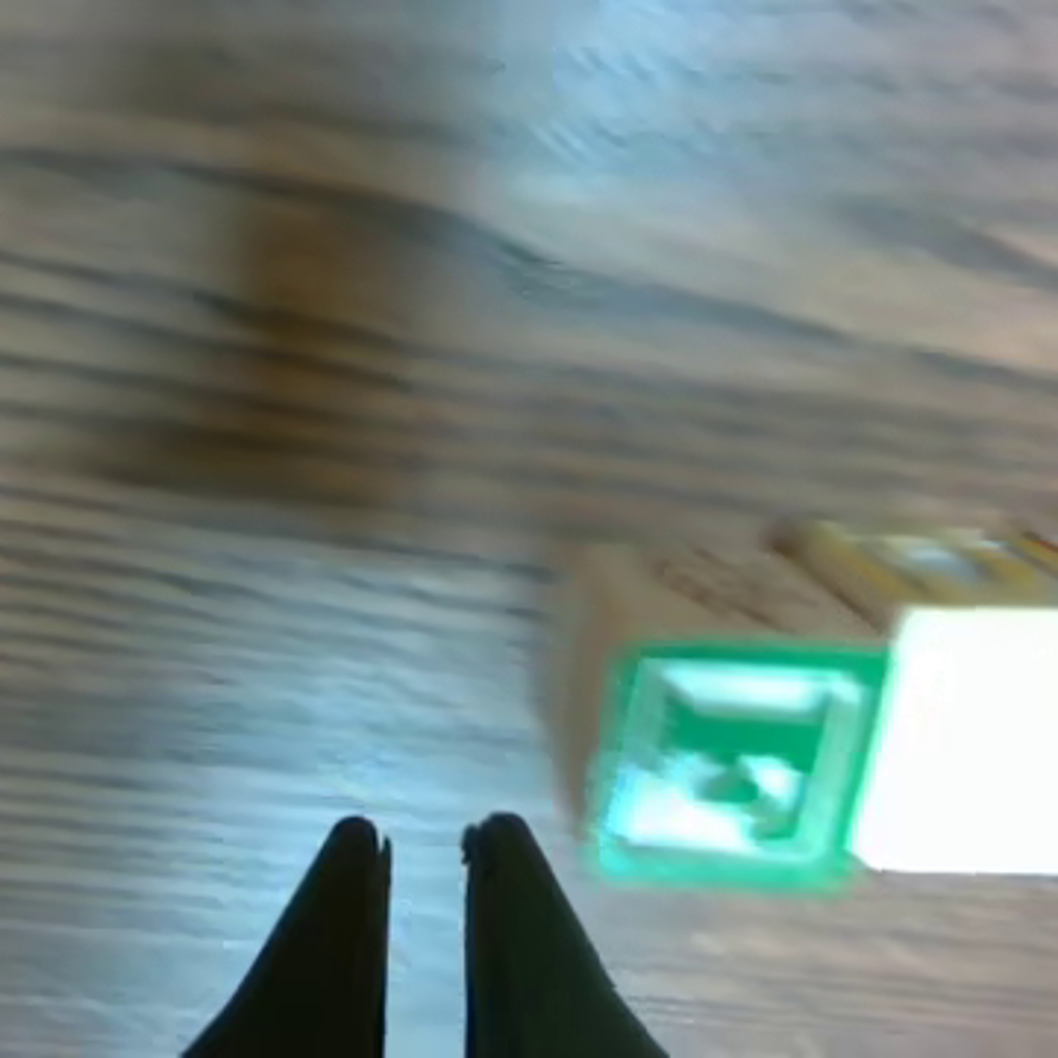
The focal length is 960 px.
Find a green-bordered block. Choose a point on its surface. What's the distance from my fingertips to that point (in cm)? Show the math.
Where the fingertips would meet: pixel (405, 869), depth ≈ 9.5 cm
Green-bordered block: pixel (742, 718), depth ≈ 9.2 cm
Forward = object depth - fingertip depth = 9.2 - 9.5 = -0.3 cm
Right of the fingertips ≈ 3.3 cm
Down from the fingertips ≈ -1.6 cm
Straight-line distance = √(forward² + right² + down²) = √((-0.3)² + 3.3² + (-1.6)²) = 3.7 cm
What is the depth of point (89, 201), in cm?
10.7
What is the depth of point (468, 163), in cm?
10.7
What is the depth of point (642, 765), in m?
0.094
